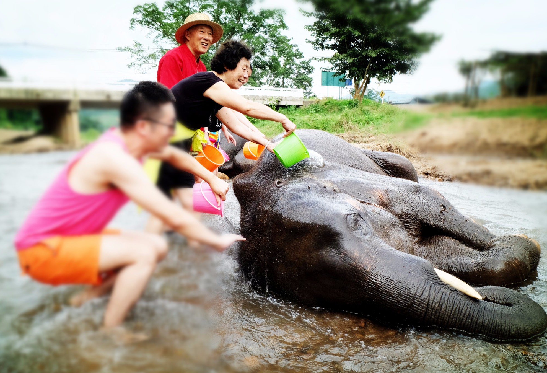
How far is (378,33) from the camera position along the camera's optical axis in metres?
2.35

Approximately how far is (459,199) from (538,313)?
5245 mm

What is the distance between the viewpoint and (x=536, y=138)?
103 cm

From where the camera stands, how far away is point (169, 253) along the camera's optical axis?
42.8 inches

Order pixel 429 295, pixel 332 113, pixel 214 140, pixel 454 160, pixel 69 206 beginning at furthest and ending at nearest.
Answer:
pixel 332 113 > pixel 214 140 > pixel 429 295 > pixel 454 160 > pixel 69 206

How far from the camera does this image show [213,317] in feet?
12.1

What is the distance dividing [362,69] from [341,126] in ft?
36.7

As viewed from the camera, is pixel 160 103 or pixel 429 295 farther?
pixel 429 295

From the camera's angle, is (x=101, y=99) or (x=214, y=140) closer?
(x=101, y=99)

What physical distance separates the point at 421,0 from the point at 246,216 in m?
3.62

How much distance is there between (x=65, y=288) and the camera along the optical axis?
3.30 feet

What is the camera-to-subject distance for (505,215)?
6.93 meters

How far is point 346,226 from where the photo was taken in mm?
3632

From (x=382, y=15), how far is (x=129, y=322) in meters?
1.10

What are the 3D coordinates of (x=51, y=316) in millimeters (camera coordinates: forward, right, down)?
(1058, -557, 327)

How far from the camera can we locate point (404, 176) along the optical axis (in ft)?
22.9

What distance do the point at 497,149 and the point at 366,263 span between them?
2515 millimetres

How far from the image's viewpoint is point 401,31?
51.6 inches

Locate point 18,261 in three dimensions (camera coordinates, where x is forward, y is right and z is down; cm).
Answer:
(101, -61, 18)

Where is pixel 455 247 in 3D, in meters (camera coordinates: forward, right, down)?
(4.88, 2.11, 0.71)

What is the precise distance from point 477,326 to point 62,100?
3.29 meters

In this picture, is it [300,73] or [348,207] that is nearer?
[348,207]

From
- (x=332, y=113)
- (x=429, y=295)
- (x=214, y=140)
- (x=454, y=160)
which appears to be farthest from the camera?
(x=332, y=113)
